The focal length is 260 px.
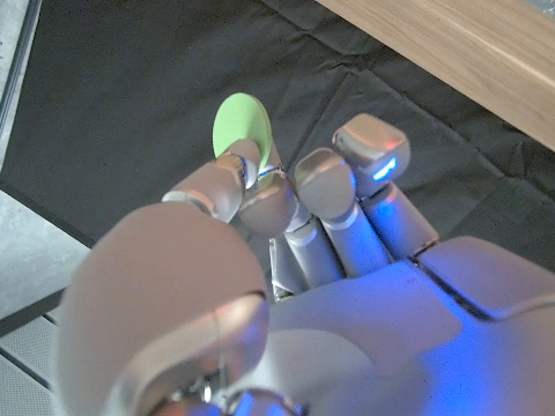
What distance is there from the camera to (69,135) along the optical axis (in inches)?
29.74

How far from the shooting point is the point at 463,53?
385mm

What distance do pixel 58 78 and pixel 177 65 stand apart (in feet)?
1.12

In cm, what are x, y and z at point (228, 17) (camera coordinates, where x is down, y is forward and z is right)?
(-38.7, 59.0, -10.6)

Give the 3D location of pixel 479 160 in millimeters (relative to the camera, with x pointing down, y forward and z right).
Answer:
(-97, 540, 446)

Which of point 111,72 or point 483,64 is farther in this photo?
point 111,72

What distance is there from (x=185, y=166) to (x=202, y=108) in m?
0.15

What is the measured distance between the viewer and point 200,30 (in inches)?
24.06

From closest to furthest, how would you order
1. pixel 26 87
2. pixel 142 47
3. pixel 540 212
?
pixel 540 212, pixel 142 47, pixel 26 87

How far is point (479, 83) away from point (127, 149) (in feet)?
2.67

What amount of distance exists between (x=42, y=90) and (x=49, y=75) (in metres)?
0.04

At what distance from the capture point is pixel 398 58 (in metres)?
0.53

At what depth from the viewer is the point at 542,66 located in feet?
1.01

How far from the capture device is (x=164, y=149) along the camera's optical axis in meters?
0.70

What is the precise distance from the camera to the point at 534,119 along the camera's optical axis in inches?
16.47

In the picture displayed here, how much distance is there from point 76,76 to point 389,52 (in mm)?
771

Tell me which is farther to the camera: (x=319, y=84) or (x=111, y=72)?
(x=111, y=72)

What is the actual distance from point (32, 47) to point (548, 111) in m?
1.13

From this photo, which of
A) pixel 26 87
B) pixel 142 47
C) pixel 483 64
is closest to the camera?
pixel 483 64

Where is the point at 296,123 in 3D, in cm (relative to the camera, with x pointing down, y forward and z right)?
(-18.4, 61.0, 4.8)

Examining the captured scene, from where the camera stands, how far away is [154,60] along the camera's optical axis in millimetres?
653

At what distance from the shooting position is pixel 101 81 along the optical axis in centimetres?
69.8
